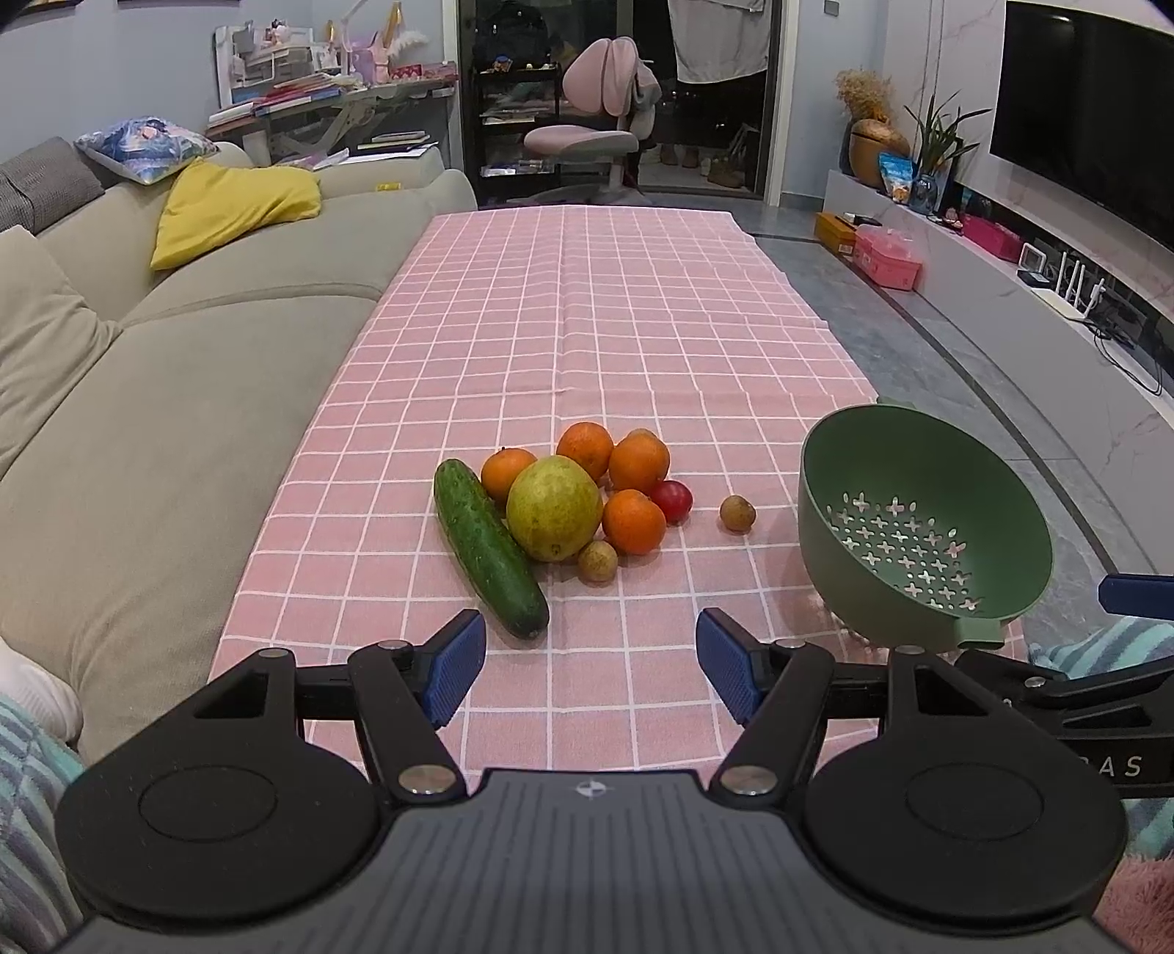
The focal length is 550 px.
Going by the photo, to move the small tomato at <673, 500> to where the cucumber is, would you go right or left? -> Left.
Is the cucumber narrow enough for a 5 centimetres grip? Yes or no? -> Yes.
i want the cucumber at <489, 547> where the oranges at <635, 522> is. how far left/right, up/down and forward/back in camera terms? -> Right by 9.0 centimetres, up by 1.4 centimetres, forward by 2.2 centimetres.
